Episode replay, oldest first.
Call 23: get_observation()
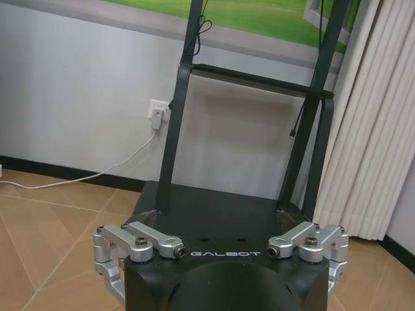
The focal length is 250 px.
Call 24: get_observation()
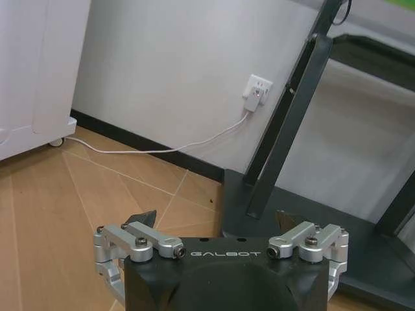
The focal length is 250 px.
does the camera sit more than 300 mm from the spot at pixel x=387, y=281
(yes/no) yes
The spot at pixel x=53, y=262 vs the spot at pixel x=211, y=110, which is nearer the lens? the spot at pixel x=53, y=262
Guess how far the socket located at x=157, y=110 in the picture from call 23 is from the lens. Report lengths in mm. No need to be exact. 1072 mm
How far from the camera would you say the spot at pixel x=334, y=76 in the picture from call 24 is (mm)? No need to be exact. 864 mm
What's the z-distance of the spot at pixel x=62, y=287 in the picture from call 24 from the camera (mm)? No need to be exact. 421 mm
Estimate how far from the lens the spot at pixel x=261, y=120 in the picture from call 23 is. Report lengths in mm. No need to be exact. 1118 mm
